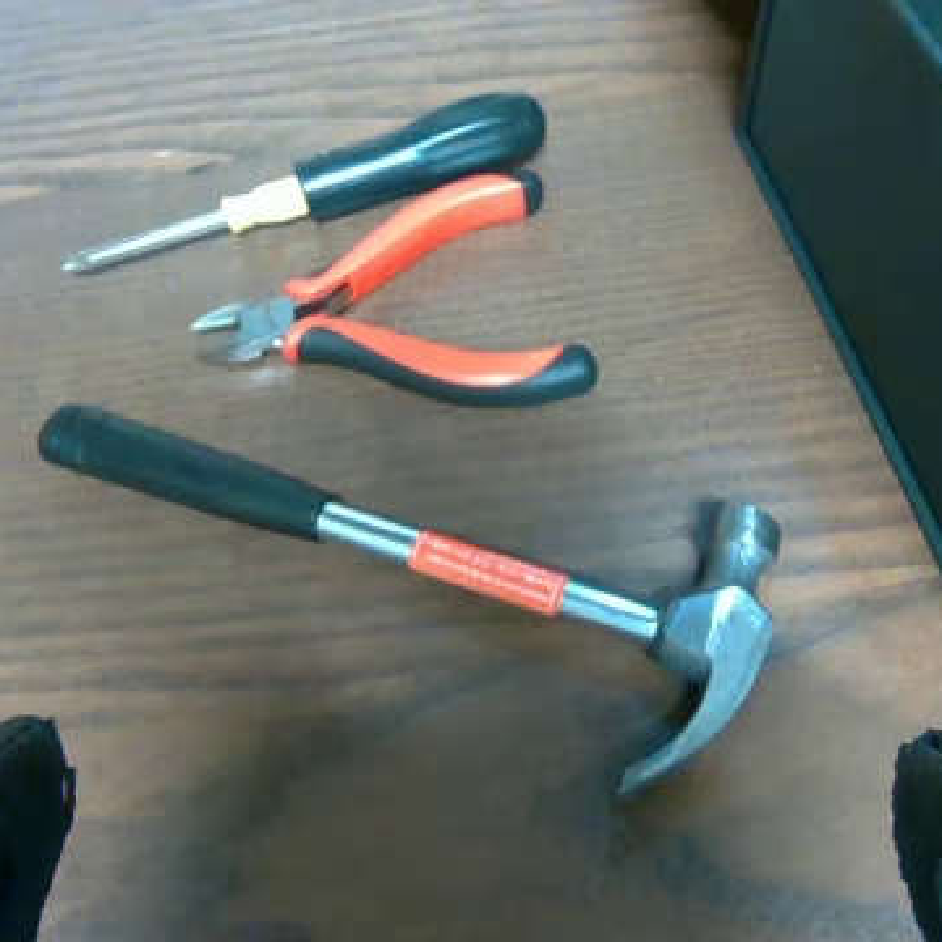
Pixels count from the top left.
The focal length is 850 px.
1. Suppose the robot spins its wrist half a turn around the camera's viewing axis. Would the hammer at (702, 631) then appear left or right of the red-handled pliers at (296, 325)?
left
2. To slide the hammer at (702, 631) away from the red-handled pliers at (296, 325), which way should I push it, left or right, from the camera's view?
right
3. If a flash went off at the camera, which object would its light reach first, the screwdriver at (482, 132) or the hammer at (702, 631)?
the hammer
